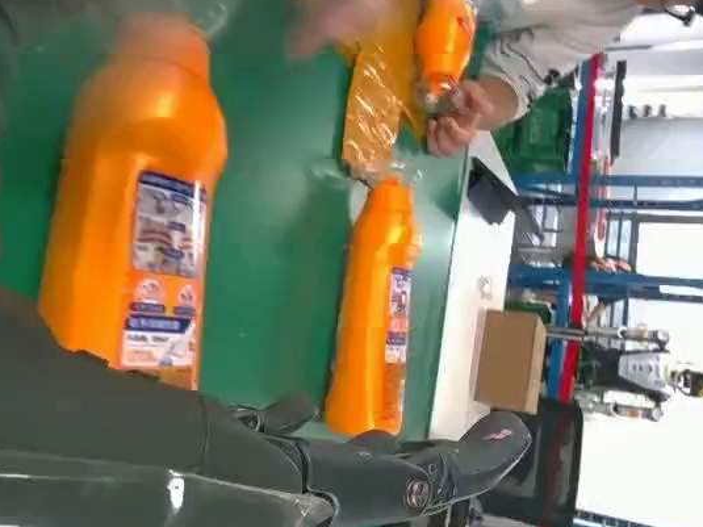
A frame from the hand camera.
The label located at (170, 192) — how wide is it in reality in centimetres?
3.7 cm
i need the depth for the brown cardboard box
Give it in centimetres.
125.9 cm
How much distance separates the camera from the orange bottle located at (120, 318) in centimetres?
26.7 cm
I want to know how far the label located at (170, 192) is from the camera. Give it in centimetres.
29.1 cm
